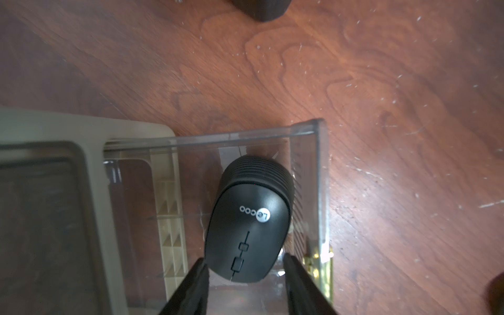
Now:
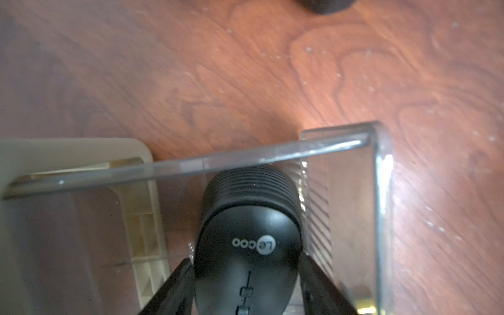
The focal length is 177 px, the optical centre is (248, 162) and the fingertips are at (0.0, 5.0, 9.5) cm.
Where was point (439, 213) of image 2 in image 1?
[364, 160]
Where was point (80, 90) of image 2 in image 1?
[95, 90]
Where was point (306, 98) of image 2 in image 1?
[260, 83]
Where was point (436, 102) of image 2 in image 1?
[351, 78]
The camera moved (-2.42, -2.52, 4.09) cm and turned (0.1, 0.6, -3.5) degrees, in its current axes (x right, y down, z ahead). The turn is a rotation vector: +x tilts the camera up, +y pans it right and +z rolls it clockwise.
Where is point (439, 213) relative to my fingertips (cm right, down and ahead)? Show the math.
Same point in image 1: (364, 160)
Lens distortion: small
Without the rotation = (364, 160) rotated by (-0.1, -0.6, 3.5) degrees = (361, 167)
Shift in x = 361 - 439 = -78 px
Pixels from centre = 361 - 248 = 113 px
Depth = (focal length * move right - pixels from centre * move ahead) / shift = (177 * (-2.42) - 113 * 4.09) / (-78) = (-428.34 - 462.17) / (-78) = -890.51 / (-78) = 11.4 cm
Right of the camera: about 12.4 cm
Down from the camera: about 3.1 cm
Offset = (right, down, depth) - fingertips = (12.4, 3.1, 11.4) - (0.0, 5.0, 9.5) = (12.4, -1.9, 1.9) cm
Is that point where the fingertips would close? no
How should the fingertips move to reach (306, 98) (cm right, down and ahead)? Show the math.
Same point in image 1: (260, 83)
Lens distortion: small
Without the rotation = (260, 83) rotated by (-0.1, -0.6, 3.5) degrees = (263, 84)
Shift in x = 263 - 306 = -43 px
Pixels from centre = 263 - 248 = 15 px
Depth = (focal length * move right - pixels from centre * move ahead) / shift = (177 * (-2.42) - 15 * 4.09) / (-43) = (-428.34 - 61.35) / (-43) = -489.69 / (-43) = 11.4 cm
Right of the camera: about 3.8 cm
Down from the camera: about -3.8 cm
Offset = (right, down, depth) - fingertips = (3.8, -3.8, 11.4) - (0.0, 5.0, 9.5) = (3.8, -8.8, 1.9) cm
Is that point where the fingertips would close? no
